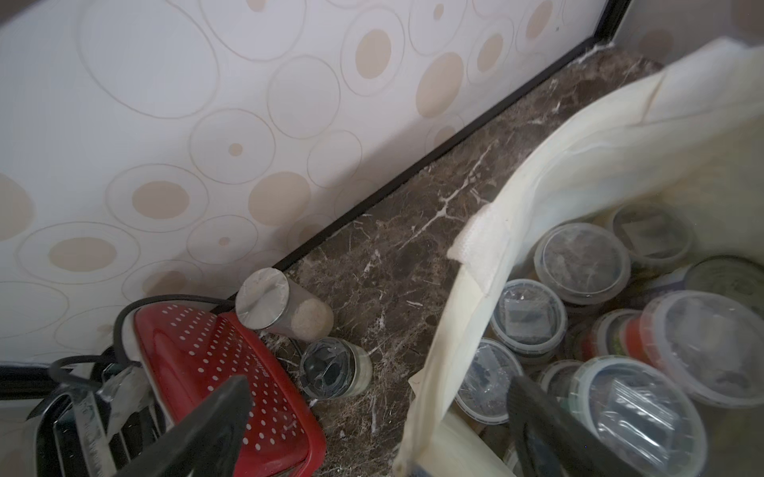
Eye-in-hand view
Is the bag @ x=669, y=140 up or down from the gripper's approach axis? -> up
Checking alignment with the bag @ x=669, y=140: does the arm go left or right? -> right
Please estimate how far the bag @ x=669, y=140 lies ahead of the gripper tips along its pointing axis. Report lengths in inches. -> about 5.4 in
